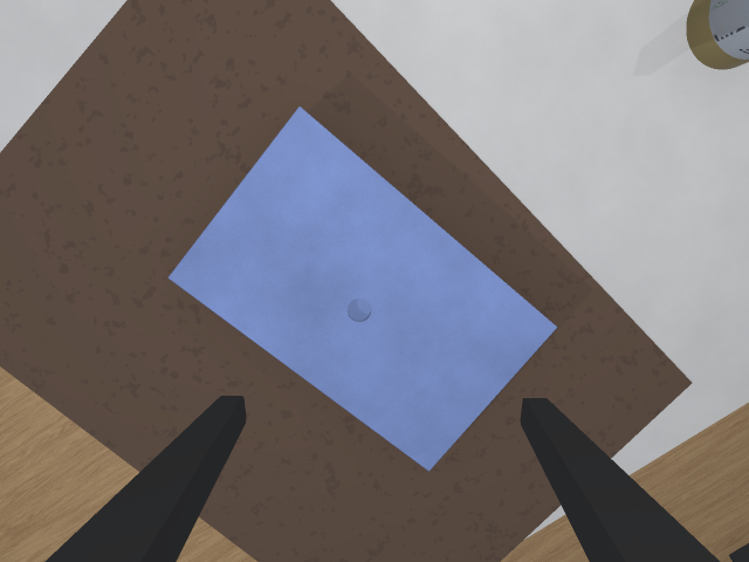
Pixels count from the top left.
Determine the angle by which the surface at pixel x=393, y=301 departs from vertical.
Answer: 90 deg
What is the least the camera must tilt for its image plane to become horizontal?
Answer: 9 deg
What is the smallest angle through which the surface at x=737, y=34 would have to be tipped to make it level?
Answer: 90 deg
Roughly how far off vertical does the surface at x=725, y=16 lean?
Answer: 0 deg
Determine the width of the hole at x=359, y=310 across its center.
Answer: 1.4 centimeters
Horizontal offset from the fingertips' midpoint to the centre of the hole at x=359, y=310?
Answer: 1.1 centimeters
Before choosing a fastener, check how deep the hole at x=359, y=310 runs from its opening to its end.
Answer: 0.4 centimeters
